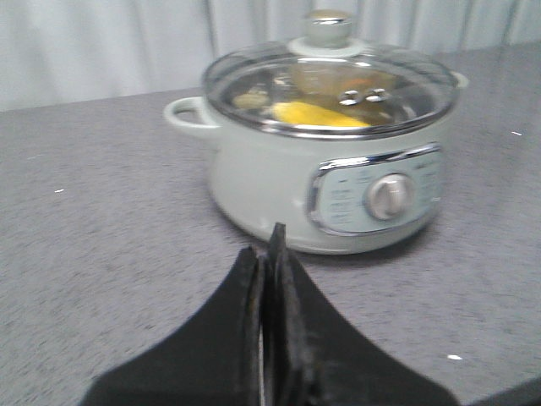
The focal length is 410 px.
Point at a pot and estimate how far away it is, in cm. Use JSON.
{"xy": [356, 171], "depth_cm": 30.9}
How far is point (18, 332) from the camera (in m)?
0.326
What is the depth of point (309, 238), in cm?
35.1
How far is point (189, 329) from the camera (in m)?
0.076
